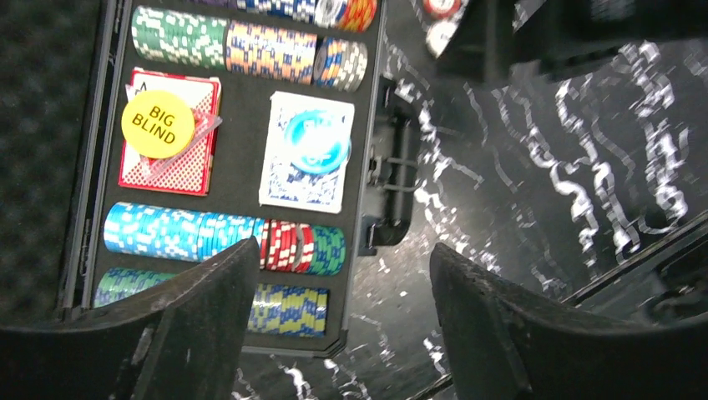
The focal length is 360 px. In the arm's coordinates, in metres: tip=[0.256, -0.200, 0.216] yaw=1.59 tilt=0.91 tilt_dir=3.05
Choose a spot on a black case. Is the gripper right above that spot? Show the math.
Black case: at (381, 164)
Where the gripper would land: (319, 230)
Gap right in the picture ≈ 0.059 m
Gap up in the picture ≈ 0.058 m
Picture right, in the arm's axes = (cos(yaw), sin(yaw)) = (cos(1.59), sin(1.59)) = (-0.019, 1.000)
Picture up, in the arm's axes = (-sin(yaw), cos(yaw)) = (-1.000, -0.019)
Move = gap right × picture right + gap up × picture up = 0.059 × (-0.019, 1.000) + 0.058 × (-1.000, -0.019) = (-0.059, 0.058) m
Goal = tip + move = (0.256, -0.200) + (-0.059, 0.058) = (0.197, -0.142) m
Distance to move = √((-0.059)² + 0.058²) = 0.083 m
Lined up (within 0.02 m)? 0.083 ≥ 0.02, so no
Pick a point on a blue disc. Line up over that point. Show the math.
Blue disc: at (316, 133)
Where the gripper would land: (319, 230)
Gap right in the picture ≈ -0.004 m
Gap up in the picture ≈ 0.074 m
Picture right, in the arm's axes = (cos(yaw), sin(yaw)) = (cos(1.59), sin(1.59)) = (-0.019, 1.000)
Picture up, in the arm's axes = (-sin(yaw), cos(yaw)) = (-1.000, -0.019)
Move = gap right × picture right + gap up × picture up = -0.004 × (-0.019, 1.000) + 0.074 × (-1.000, -0.019) = (-0.074, -0.005) m
Goal = tip + move = (0.256, -0.200) + (-0.074, -0.005) = (0.182, -0.205) m
Distance to move = √((-0.074)² + (-0.005)²) = 0.074 m
Already lined up (within 0.02 m)? 0.074 ≥ 0.02, so no
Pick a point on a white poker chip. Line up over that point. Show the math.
White poker chip: at (441, 31)
Where the gripper would land: (319, 230)
Gap right in the picture ≈ 0.127 m
Gap up in the picture ≈ 0.200 m
Picture right, in the arm's axes = (cos(yaw), sin(yaw)) = (cos(1.59), sin(1.59)) = (-0.019, 1.000)
Picture up, in the arm's axes = (-sin(yaw), cos(yaw)) = (-1.000, -0.019)
Move = gap right × picture right + gap up × picture up = 0.127 × (-0.019, 1.000) + 0.200 × (-1.000, -0.019) = (-0.202, 0.123) m
Goal = tip + move = (0.256, -0.200) + (-0.202, 0.123) = (0.054, -0.077) m
Distance to move = √((-0.202)² + 0.123²) = 0.237 m
Already lined up (within 0.02 m)? 0.237 ≥ 0.02, so no
